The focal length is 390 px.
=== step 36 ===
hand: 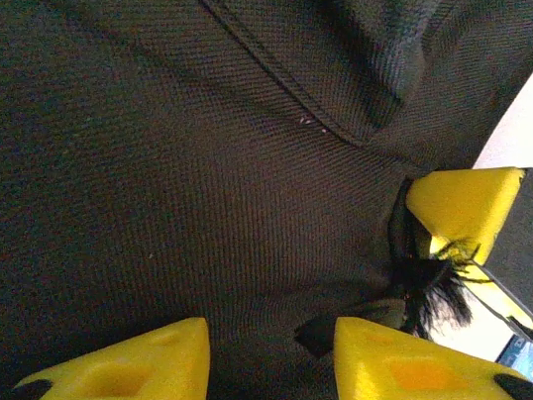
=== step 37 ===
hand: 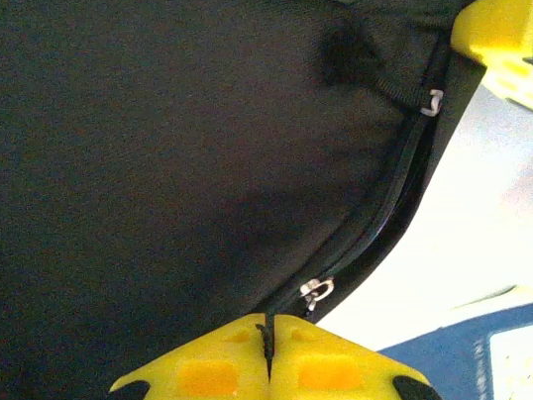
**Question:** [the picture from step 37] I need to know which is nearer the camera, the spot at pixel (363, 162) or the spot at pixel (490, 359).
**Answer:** The spot at pixel (363, 162), it seems.

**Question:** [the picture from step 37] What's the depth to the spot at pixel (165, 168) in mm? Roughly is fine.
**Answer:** It's 158 millimeters away.

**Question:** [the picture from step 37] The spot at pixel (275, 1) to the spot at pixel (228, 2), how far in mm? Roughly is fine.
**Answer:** About 20 millimeters.

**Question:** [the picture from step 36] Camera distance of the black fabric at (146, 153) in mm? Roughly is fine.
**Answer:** About 74 millimeters.

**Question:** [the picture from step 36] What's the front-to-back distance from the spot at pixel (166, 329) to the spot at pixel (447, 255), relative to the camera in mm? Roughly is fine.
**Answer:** Around 60 millimeters deeper.

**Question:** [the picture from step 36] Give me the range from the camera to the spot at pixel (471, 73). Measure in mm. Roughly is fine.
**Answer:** The depth is 142 millimeters.

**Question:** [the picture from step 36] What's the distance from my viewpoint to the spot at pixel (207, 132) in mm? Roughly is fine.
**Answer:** Roughly 80 millimeters from the viewpoint.

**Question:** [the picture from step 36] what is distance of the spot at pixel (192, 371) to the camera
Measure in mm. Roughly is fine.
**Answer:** 77 millimeters.

